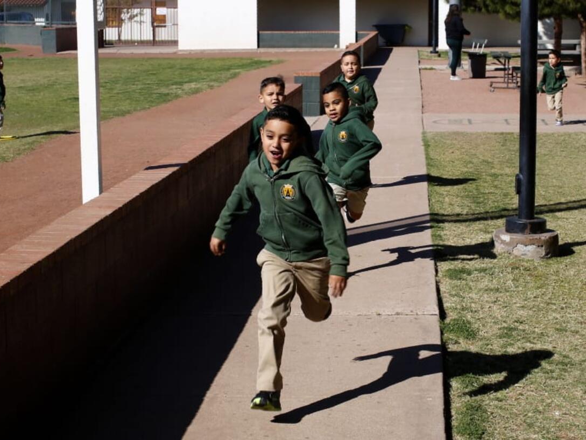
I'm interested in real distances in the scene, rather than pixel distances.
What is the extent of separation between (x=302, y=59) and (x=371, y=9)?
10706mm

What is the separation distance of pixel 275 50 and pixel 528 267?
36700 millimetres

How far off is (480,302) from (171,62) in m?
31.4

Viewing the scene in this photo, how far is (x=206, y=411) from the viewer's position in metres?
5.52

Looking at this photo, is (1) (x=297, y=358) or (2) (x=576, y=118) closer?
(1) (x=297, y=358)

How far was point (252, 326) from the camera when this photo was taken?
7.01 metres

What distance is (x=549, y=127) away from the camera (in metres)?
17.6

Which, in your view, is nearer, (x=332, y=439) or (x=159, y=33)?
(x=332, y=439)

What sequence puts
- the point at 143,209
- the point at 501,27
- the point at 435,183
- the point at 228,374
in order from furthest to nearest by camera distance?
the point at 501,27
the point at 435,183
the point at 143,209
the point at 228,374

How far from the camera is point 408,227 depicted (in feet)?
32.9

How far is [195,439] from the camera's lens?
5165 mm

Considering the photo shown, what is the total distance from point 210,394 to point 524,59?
180 inches

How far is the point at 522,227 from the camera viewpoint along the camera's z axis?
8.85 meters

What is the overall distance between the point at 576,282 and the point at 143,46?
43585 millimetres

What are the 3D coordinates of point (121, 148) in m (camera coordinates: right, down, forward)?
(-2.62, -1.09, 15.92)

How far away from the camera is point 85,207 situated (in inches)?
264

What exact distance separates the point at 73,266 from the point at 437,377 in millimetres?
2139

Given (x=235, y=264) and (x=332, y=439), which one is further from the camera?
(x=235, y=264)

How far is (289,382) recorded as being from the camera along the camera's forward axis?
19.5ft

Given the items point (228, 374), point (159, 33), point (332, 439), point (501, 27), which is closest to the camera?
point (332, 439)

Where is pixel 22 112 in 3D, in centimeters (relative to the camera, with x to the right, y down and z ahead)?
(-560, -222, 2155)

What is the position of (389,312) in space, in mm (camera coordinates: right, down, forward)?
(670, 640, 7254)

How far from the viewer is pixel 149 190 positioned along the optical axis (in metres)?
7.43
